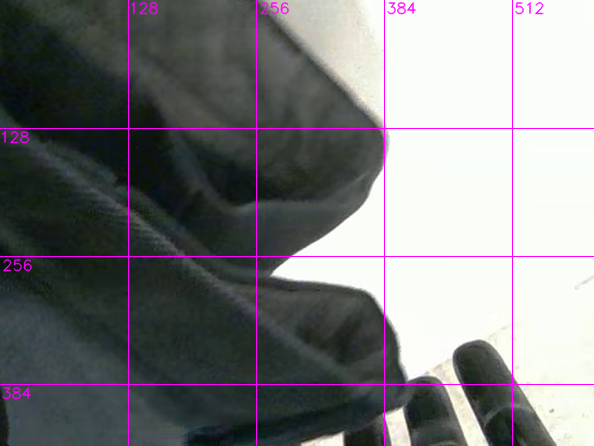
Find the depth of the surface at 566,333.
About 53.5 cm.
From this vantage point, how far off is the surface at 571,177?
It's roughly 40.9 cm from the lens.
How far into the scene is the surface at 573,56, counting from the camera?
Maybe 32.6 cm.
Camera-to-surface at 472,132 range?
35.1 cm.
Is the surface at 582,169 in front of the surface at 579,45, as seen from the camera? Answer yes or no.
no
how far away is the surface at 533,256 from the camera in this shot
About 47.4 cm from the camera.
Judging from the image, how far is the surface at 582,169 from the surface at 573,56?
Just about 10.9 cm.
